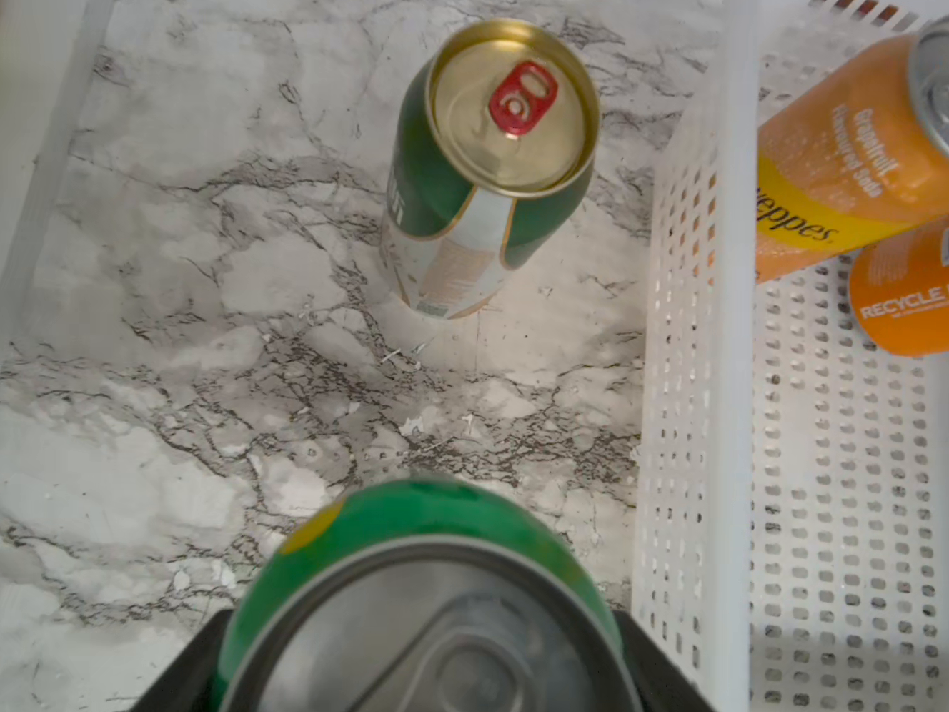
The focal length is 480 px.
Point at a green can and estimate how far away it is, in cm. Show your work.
Position in the image: (498, 127)
Opposite edges: (393, 154), (586, 187)
Apparent size = √((586 − 393)² + (187 − 154)²) = 196 px
Actual size ≈ 5.9 cm
Depth = focal length × actual size / apparent size = 480 × 5.9 / 196 = 14.4 cm
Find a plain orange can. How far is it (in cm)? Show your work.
Position in the image: (903, 136)
Opposite edges: (849, 61), (913, 227)
Apparent size = √((913 − 849)² + (227 − 61)²) = 178 px
Actual size ≈ 6.0 cm
Depth = focal length × actual size / apparent size = 480 × 6.0 / 178 = 16.2 cm
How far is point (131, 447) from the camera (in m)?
0.215
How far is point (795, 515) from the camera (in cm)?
26.1
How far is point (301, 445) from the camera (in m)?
0.226
